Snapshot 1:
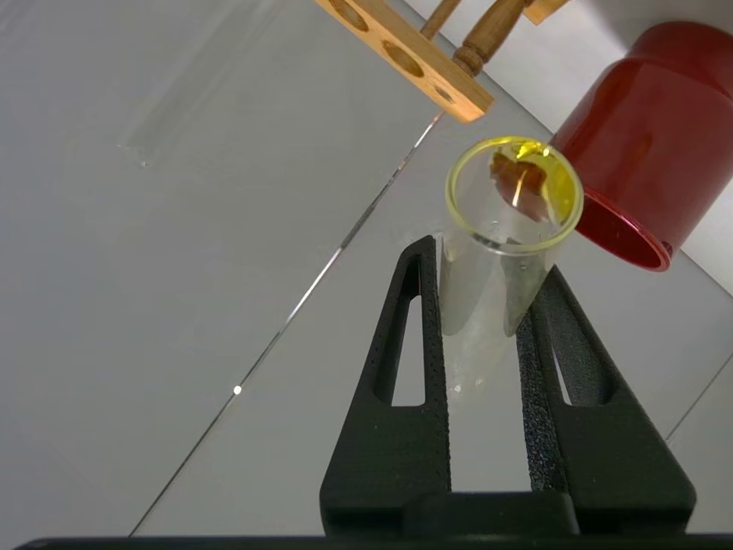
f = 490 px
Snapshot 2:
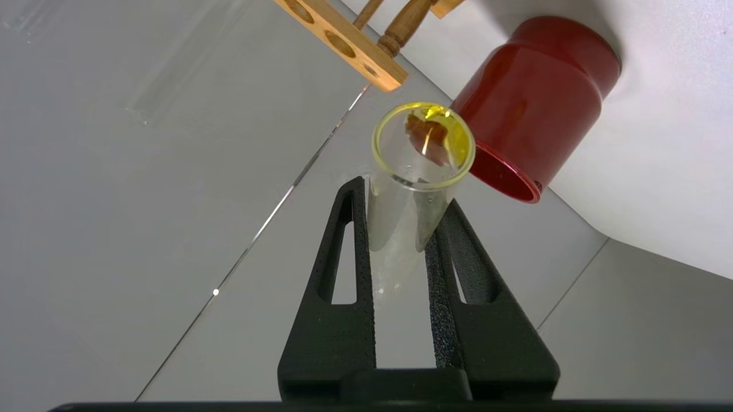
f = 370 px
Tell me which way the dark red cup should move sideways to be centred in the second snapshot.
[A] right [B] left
B

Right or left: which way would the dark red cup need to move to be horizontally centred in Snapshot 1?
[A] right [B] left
B

